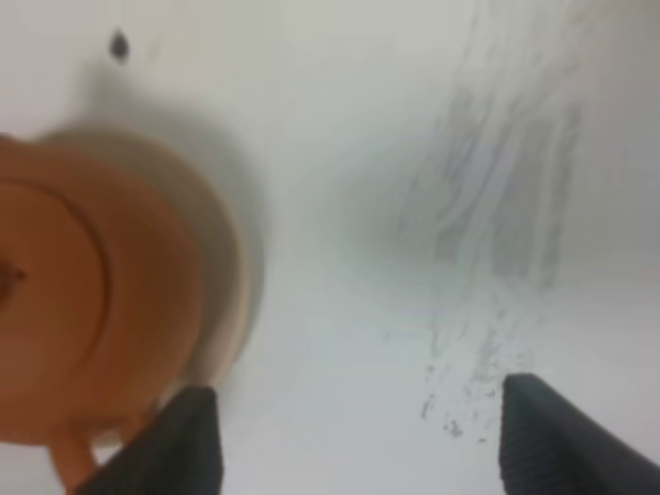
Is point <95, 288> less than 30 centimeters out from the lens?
yes
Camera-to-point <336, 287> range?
22.2 centimeters.
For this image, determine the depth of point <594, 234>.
Estimated at 21.9 centimeters.
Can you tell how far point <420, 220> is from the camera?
The depth is 22.1 centimeters.
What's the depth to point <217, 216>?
22.2 centimeters.
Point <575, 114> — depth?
Somewhere near 21.9 centimeters.
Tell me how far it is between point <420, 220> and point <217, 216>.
The distance is about 7.2 centimeters.
